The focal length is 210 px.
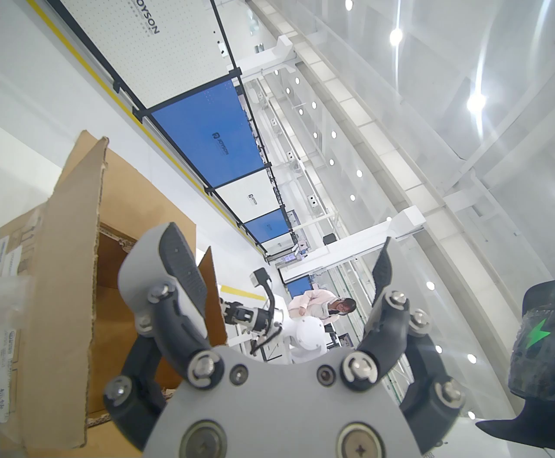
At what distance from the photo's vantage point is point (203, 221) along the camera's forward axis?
277.6 cm

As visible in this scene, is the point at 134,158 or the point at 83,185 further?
the point at 134,158

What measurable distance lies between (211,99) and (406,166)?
177.58 inches

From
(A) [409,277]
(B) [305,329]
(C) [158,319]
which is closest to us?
(C) [158,319]

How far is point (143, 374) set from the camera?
0.071 meters

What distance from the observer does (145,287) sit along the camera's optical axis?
0.078 m

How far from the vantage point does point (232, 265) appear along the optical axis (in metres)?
3.237

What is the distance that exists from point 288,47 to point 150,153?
6246mm

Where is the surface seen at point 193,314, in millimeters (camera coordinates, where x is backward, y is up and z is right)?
(-85, -36, -38)

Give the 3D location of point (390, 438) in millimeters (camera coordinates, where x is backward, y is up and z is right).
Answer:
(-45, -50, 25)

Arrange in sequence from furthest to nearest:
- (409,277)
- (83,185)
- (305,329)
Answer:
(305,329), (83,185), (409,277)

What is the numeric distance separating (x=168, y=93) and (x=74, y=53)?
0.749 m

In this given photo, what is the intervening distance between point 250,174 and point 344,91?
4.344 metres

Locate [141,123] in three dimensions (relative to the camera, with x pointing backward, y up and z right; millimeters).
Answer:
(-2080, 1099, -1483)

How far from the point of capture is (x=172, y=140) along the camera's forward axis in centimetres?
241.7

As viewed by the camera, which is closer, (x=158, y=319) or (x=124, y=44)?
(x=158, y=319)

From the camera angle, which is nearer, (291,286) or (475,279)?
(475,279)

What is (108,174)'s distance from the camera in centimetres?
29.3

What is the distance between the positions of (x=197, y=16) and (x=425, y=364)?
243.3cm

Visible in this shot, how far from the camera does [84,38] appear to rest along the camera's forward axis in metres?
1.415

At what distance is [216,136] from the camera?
8.424 ft

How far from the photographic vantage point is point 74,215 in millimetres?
152

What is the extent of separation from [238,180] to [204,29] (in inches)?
75.55
